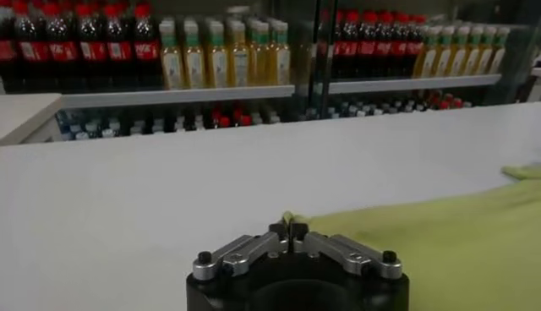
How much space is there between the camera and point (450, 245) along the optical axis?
0.235m

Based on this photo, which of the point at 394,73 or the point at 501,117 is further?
the point at 394,73

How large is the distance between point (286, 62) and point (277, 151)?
648 millimetres

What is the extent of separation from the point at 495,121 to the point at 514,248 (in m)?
0.393

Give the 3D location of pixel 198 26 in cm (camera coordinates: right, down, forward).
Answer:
(-22.8, -41.8, 87.1)

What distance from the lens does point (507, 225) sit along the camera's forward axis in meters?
0.257

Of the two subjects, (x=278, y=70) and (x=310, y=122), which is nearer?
(x=310, y=122)

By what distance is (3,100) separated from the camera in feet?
1.778

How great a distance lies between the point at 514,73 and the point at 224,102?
1.238 metres

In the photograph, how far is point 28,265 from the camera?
20.9 cm

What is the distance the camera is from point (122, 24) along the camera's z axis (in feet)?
2.558

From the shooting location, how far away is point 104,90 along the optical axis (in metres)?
0.829

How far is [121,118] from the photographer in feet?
3.333

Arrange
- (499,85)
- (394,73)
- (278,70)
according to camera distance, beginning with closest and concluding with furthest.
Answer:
(278,70), (394,73), (499,85)

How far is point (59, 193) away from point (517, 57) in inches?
63.43

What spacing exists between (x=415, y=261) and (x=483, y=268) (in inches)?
1.95

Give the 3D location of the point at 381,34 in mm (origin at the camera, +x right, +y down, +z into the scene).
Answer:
(405, -457, 1009)

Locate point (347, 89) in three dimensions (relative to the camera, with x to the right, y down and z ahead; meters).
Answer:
(0.282, -0.261, 1.029)

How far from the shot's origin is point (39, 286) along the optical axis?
19.4 centimetres

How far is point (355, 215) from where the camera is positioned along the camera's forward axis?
0.267m

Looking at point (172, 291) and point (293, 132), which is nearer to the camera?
point (172, 291)

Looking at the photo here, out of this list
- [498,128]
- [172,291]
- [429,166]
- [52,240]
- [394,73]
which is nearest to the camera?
[172,291]

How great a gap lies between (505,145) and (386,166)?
0.748 feet
